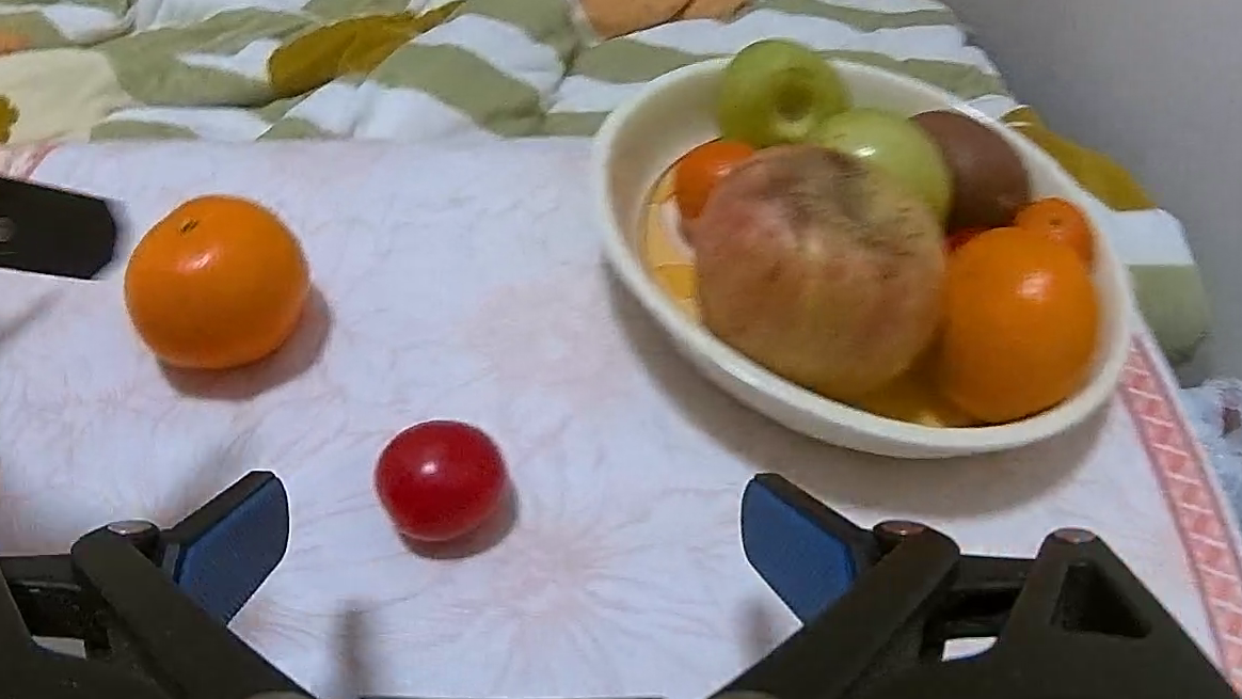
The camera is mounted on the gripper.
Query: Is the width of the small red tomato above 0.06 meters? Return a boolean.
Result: false
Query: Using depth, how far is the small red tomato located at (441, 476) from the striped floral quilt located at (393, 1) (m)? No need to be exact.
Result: approx. 0.74 meters
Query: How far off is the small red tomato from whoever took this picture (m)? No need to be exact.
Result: approx. 0.19 meters
